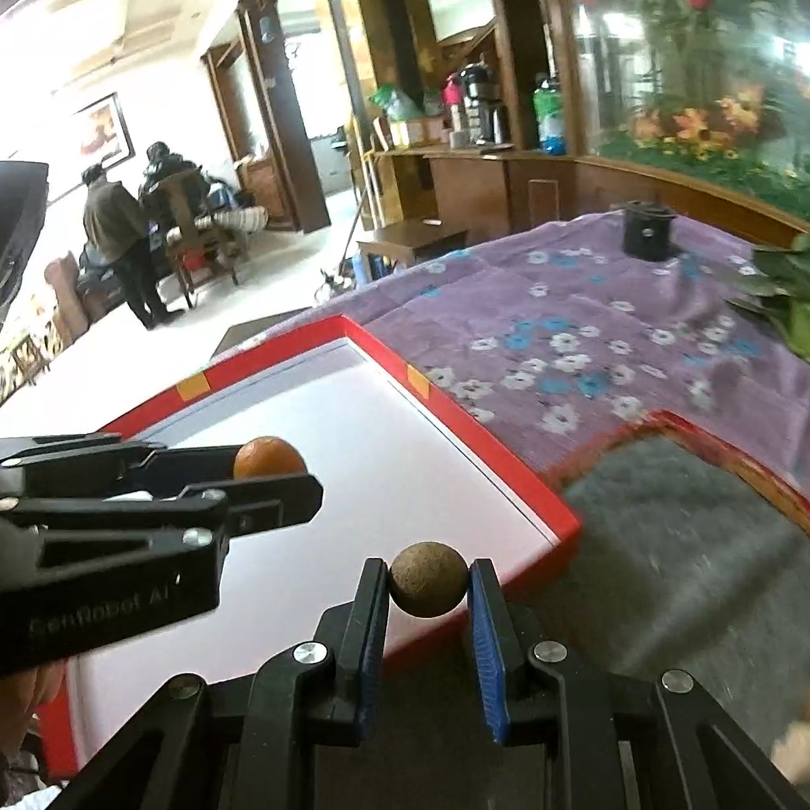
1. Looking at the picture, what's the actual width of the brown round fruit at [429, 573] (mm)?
22 mm.
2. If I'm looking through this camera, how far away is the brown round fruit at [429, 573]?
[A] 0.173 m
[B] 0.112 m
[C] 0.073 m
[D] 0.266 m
B
